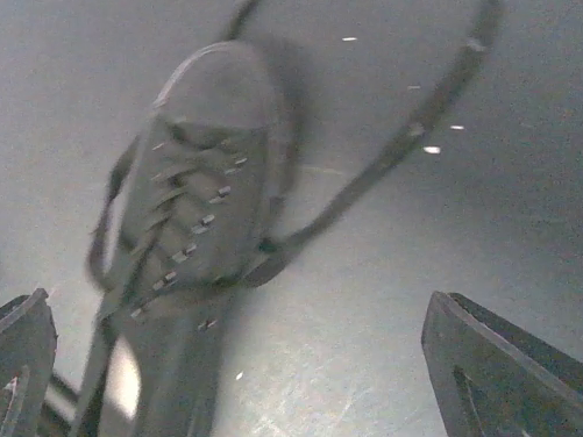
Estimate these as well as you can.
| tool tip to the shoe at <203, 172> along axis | 0.13 metres |
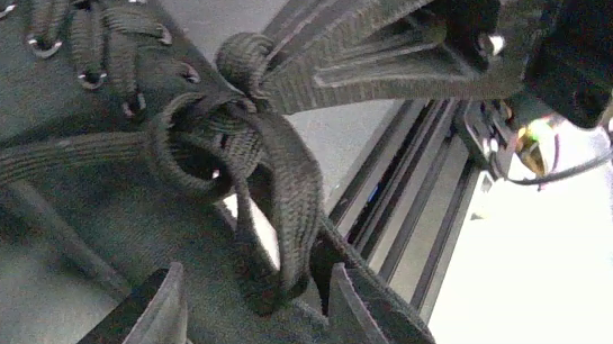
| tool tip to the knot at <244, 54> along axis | 0.03 metres |
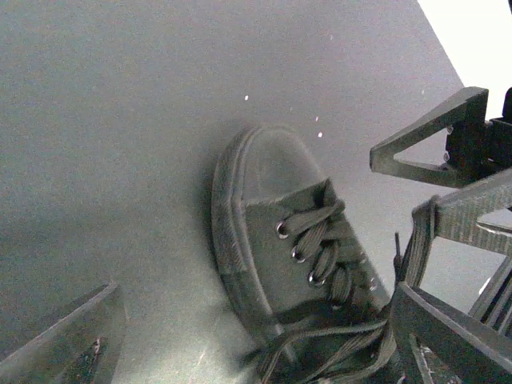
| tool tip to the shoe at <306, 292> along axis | 0.06 metres |
